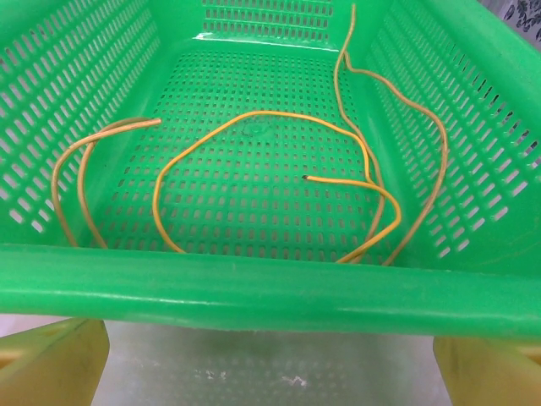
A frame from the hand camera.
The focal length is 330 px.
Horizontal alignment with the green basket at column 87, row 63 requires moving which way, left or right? Left!
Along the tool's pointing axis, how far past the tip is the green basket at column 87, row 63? About 14.8 cm.
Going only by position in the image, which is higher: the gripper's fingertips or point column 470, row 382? The gripper's fingertips.
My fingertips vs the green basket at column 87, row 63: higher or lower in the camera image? Lower.
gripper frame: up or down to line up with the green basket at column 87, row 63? Up.
